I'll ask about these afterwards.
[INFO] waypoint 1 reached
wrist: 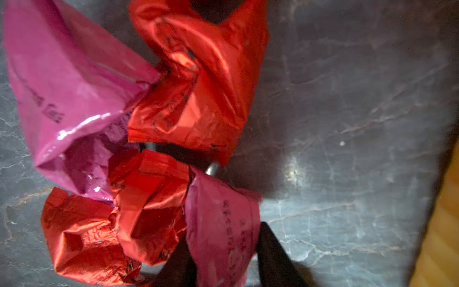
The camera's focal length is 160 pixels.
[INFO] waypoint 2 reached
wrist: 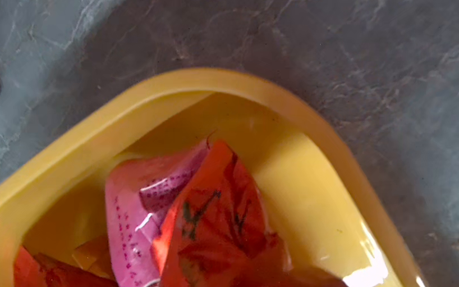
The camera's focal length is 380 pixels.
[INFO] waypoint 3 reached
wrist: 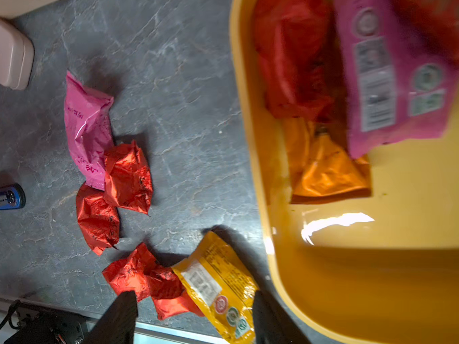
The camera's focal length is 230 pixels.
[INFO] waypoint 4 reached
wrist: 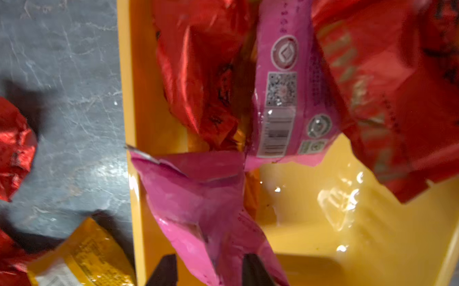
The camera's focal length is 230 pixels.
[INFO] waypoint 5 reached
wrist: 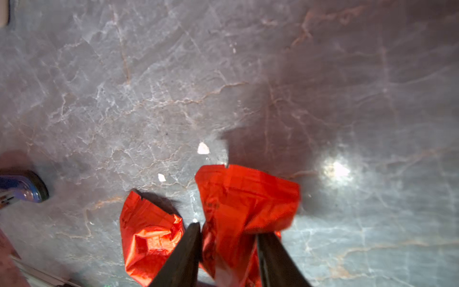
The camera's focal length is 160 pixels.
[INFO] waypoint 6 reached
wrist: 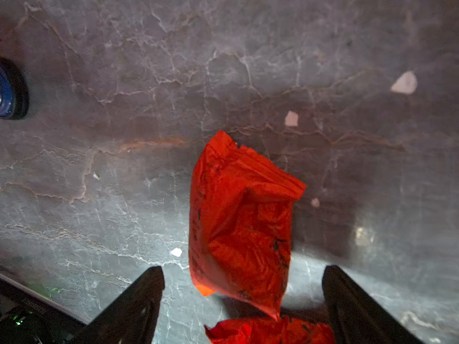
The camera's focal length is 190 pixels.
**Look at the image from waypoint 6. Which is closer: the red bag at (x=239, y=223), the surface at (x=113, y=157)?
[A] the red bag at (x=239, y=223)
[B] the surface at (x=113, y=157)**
[A]

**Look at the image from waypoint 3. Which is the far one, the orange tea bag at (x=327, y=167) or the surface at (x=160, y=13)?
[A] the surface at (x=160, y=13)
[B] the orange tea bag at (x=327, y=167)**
[A]

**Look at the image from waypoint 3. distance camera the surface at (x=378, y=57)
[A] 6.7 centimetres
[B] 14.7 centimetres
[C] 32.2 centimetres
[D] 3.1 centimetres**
[B]

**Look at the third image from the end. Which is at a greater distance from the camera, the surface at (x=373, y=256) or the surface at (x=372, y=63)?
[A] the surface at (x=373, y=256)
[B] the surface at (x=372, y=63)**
[A]

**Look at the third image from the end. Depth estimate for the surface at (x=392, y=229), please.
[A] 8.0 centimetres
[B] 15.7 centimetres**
[B]

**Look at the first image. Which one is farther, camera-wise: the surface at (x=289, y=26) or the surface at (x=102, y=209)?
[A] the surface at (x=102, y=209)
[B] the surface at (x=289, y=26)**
[A]

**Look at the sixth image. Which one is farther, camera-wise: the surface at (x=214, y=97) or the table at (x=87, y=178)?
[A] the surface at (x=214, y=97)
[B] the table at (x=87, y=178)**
[B]

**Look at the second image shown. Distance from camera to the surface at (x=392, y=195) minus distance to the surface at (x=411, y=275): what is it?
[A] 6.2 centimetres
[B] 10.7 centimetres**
[A]

